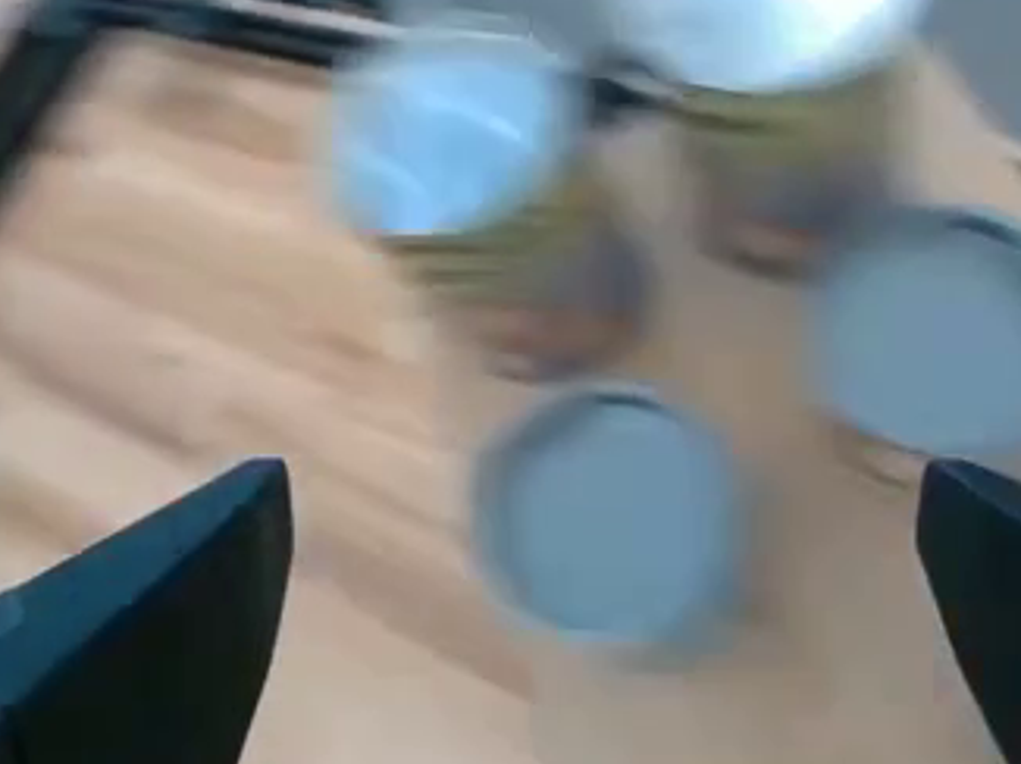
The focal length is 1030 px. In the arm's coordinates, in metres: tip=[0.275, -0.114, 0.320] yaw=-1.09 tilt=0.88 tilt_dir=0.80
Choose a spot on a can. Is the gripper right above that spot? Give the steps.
Can: at (465, 180)
Spot straight below the gripper: (821, 695)
Error right in the picture ≈ -0.061 m
Error up in the picture ≈ 0.112 m
Picture right, in the arm's axes = (cos(yaw), sin(yaw)) = (cos(-1.09), sin(-1.09)) = (0.462, -0.887)
Picture up, in the arm's axes = (-sin(yaw), cos(yaw)) = (0.887, 0.462)
Move = error right × picture right + error up × picture up = -0.061 × (0.462, -0.887) + 0.112 × (0.887, 0.462) = (0.071, 0.106) m
Target = tip + move = (0.275, -0.114) + (0.071, 0.106) = (0.346, -0.008) m
Distance to move = √(0.071² + 0.106²) = 0.128 m
Lined up (within 0.02 m)? 0.128 ≥ 0.02, so no
